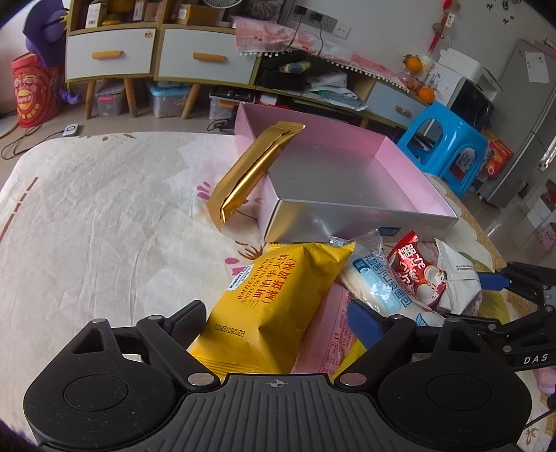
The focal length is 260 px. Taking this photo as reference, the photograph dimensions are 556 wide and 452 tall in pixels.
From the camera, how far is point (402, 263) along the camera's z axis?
0.212m

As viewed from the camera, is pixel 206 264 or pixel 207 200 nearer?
pixel 206 264

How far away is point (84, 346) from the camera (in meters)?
0.069

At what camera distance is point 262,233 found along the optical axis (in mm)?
216

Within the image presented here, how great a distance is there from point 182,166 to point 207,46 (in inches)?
31.29

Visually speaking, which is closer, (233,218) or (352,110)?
(233,218)

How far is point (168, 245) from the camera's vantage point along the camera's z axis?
18.7cm

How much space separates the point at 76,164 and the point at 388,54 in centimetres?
153.9

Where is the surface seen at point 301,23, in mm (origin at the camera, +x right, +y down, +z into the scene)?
(108, -1017, 900)

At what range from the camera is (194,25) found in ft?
2.111

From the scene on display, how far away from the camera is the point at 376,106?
42.28 inches

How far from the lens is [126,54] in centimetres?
63.3

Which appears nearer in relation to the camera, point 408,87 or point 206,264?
point 206,264

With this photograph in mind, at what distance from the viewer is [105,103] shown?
0.785 metres

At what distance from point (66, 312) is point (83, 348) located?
93mm

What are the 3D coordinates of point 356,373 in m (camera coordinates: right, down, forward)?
(0.022, 0.037, 0.062)

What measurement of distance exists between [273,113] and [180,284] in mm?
256
